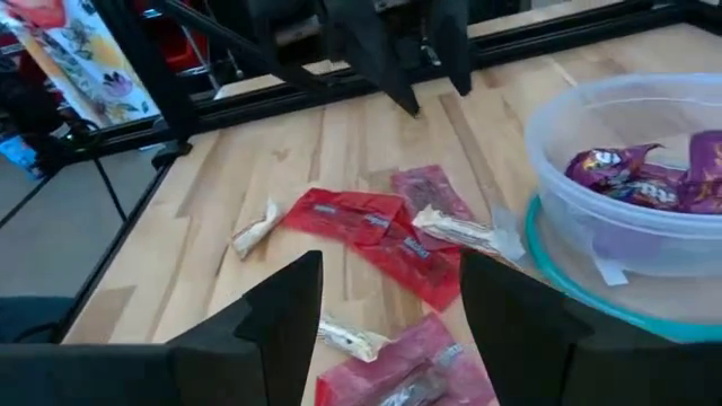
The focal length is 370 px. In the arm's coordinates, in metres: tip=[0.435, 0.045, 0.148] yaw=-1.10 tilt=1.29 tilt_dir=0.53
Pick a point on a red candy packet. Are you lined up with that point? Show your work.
Red candy packet: at (362, 219)
Where the gripper would land, going straight down: below the picture
Error right in the picture ~ -0.037 m
Error up in the picture ~ 0.180 m
Picture right, in the arm's axes = (cos(yaw), sin(yaw)) = (cos(-1.10), sin(-1.10)) = (0.454, -0.891)
Picture up, in the arm's axes = (-sin(yaw), cos(yaw)) = (0.891, 0.454)
Move = error right * picture right + error up * picture up = -0.037 * (0.454, -0.891) + 0.180 * (0.891, 0.454) = (0.144, 0.115) m
New position = tip + move = (0.435, 0.045) + (0.144, 0.115) = (0.579, 0.160) m
Distance to move = sqrt(0.144**2 + 0.115**2) = 0.184 m
Lined up (within 0.02 m)? 0.184 >= 0.02, so no
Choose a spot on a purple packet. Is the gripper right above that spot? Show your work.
Purple packet: at (602, 167)
Where the gripper would land, going straight down: below the picture
Error right in the picture ~ 0.136 m
Error up in the picture ~ 0.128 m
Picture right, in the arm's axes = (cos(yaw), sin(yaw)) = (cos(-1.10), sin(-1.10)) = (0.454, -0.891)
Picture up, in the arm's axes = (-sin(yaw), cos(yaw)) = (0.891, 0.454)
Move = error right * picture right + error up * picture up = 0.136 * (0.454, -0.891) + 0.128 * (0.891, 0.454) = (0.176, -0.063) m
New position = tip + move = (0.435, 0.045) + (0.176, -0.063) = (0.611, -0.018) m
Distance to move = sqrt(0.176**2 + (-0.063)**2) = 0.187 m
Lined up (within 0.02 m)? 0.187 >= 0.02, so no
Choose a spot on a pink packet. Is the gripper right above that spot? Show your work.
Pink packet: at (422, 184)
Where the gripper would land, going straight down: below the picture
Error right in the picture ~ 0.023 m
Error up in the picture ~ 0.220 m
Picture right, in the arm's axes = (cos(yaw), sin(yaw)) = (cos(-1.10), sin(-1.10)) = (0.454, -0.891)
Picture up, in the arm's axes = (-sin(yaw), cos(yaw)) = (0.891, 0.454)
Move = error right * picture right + error up * picture up = 0.023 * (0.454, -0.891) + 0.220 * (0.891, 0.454) = (0.206, 0.079) m
New position = tip + move = (0.435, 0.045) + (0.206, 0.079) = (0.641, 0.124) m
Distance to move = sqrt(0.206**2 + 0.079**2) = 0.221 m
Lined up (within 0.02 m)? 0.221 >= 0.02, so no
